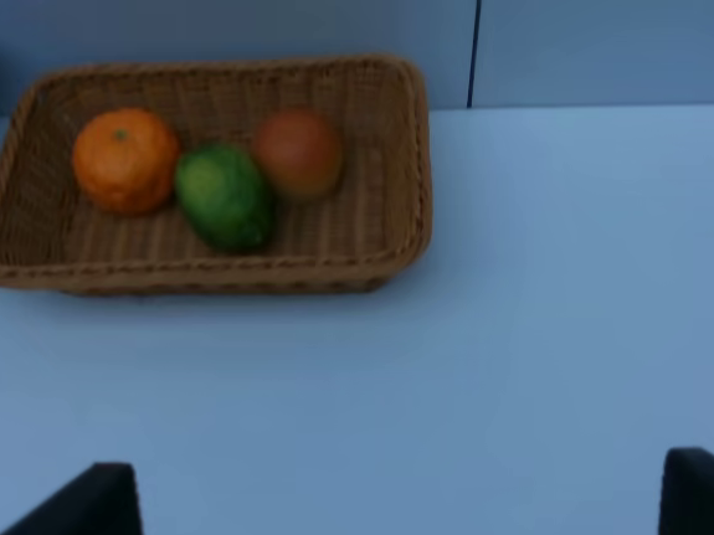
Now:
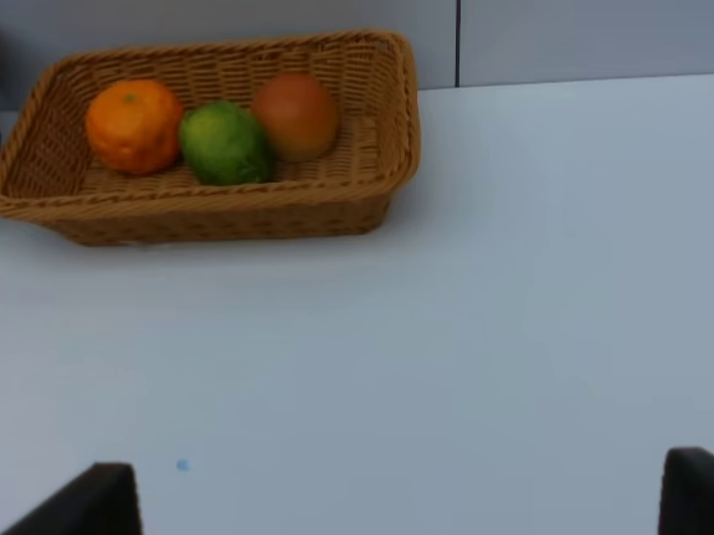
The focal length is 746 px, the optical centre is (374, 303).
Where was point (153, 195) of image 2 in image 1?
[149, 266]
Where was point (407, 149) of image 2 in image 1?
[419, 218]
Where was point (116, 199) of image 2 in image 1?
[110, 269]
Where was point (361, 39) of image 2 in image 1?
[370, 65]
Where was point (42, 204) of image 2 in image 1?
[32, 273]
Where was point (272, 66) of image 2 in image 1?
[272, 91]
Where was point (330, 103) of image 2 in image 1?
[336, 141]
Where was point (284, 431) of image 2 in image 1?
[289, 530]
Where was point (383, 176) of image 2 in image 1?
[393, 254]
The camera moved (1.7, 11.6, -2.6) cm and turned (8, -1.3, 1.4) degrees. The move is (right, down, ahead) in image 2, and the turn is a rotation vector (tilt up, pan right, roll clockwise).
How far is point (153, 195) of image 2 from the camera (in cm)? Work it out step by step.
In image 1: (149, 266)
Lens distortion: small
Corrected for the turn = (149, 266) rotated by (-8, 1.3, -1.4) degrees = (167, 376)
Parallax in y = 376 - 195 = 181 px
Pixels from centre = 376 - 303 = 73 px
Depth = (focal length · move down - pixels from centre · move ahead) / parallax = (746 · 11.6 - 73 · (-2.6)) / 181 = (8653.6 - (-189.8)) / 181 = 8843.4 / 181 = 48.9 cm
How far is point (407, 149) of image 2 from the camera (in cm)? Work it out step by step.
In image 1: (419, 218)
Lens distortion: small
Corrected for the turn = (419, 218) rotated by (-8, 1.3, -1.4) degrees = (435, 321)
Parallax in y = 321 - 149 = 172 px
Pixels from centre = 321 - 303 = 18 px
Depth = (focal length · move down - pixels from centre · move ahead) / parallax = (746 · 11.6 - 18 · (-2.6)) / 172 = (8653.6 - (-46.8)) / 172 = 8700.4 / 172 = 50.6 cm
